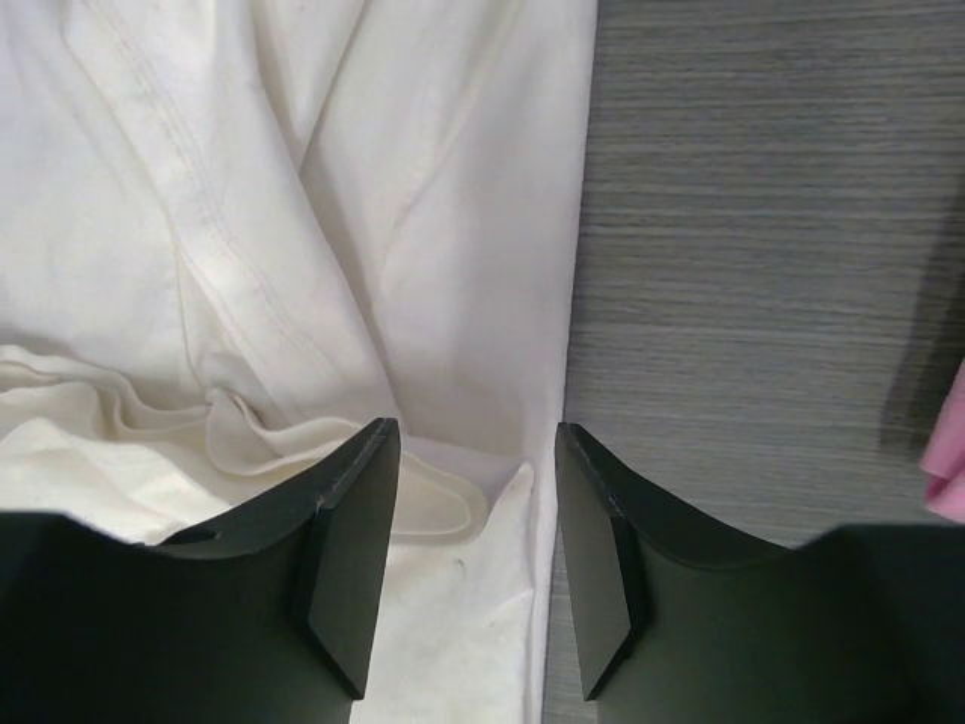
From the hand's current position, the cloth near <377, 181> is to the left.
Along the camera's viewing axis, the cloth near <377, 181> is 0.204 m out.
